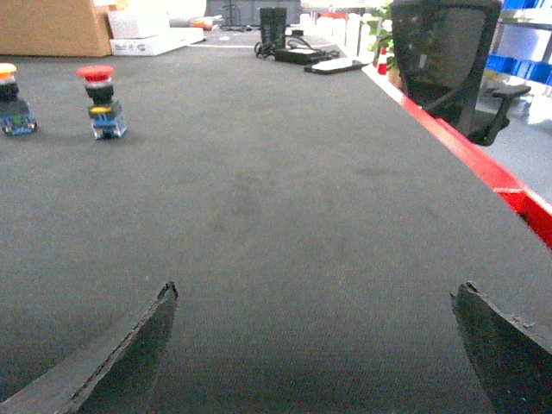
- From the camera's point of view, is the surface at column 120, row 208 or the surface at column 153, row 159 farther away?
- the surface at column 153, row 159
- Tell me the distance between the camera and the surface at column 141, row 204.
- 293 mm
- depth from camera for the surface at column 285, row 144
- 416 mm
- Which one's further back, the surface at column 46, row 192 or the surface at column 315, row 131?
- the surface at column 315, row 131
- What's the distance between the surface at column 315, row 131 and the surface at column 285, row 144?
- 66 mm
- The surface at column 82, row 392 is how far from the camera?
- 61 mm
